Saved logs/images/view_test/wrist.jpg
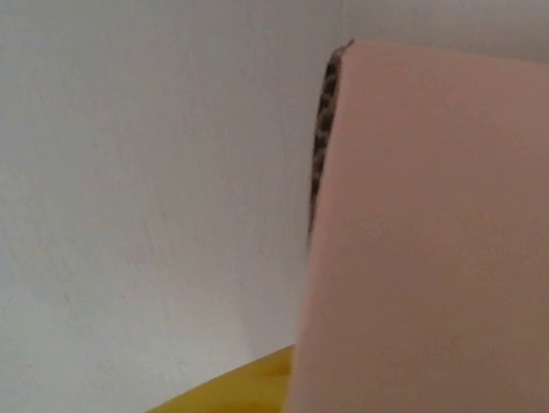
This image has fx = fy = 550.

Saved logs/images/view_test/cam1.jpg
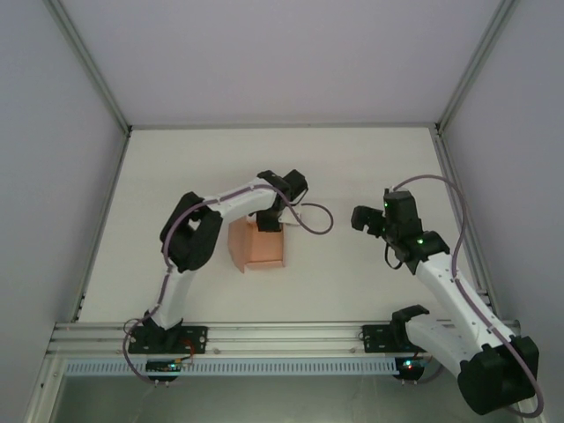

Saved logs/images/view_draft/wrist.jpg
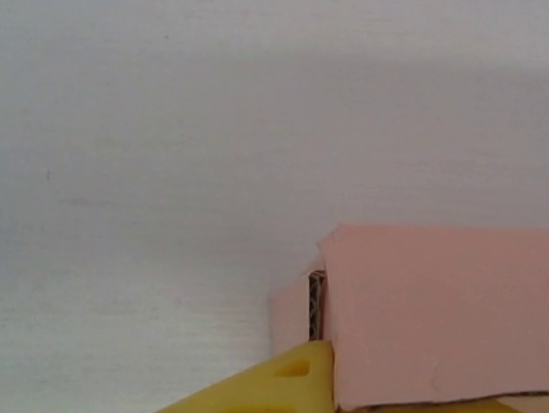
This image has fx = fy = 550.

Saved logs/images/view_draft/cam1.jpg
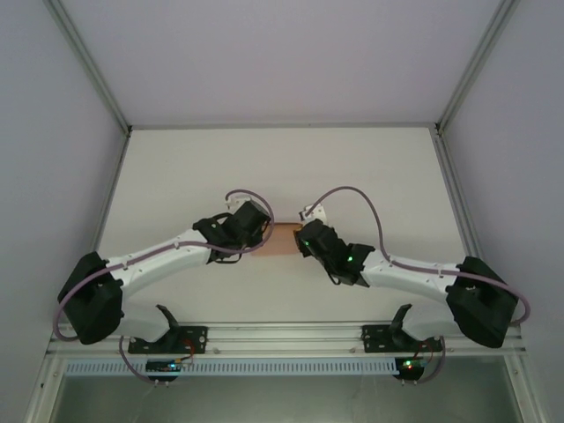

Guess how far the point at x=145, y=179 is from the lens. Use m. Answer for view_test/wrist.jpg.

The camera is 0.106 m from the point at x=145, y=179.

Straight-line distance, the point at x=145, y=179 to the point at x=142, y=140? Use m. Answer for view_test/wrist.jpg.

Around 0.009 m.

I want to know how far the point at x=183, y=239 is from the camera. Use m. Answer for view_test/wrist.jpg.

It's roughly 0.114 m from the lens.

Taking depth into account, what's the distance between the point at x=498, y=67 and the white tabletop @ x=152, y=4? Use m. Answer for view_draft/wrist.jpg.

Best guess: 0.129 m.

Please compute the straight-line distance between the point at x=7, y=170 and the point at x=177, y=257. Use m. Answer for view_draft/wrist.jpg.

I get 0.062 m.

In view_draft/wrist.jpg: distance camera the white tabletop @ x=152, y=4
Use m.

0.192 m from the camera.

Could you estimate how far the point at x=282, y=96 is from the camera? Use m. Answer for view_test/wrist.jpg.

Close to 0.085 m.

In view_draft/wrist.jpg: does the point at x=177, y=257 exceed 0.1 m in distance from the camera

yes

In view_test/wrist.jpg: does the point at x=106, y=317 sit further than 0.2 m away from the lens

no

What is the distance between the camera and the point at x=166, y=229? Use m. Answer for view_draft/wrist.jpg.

0.186 m, roughly.

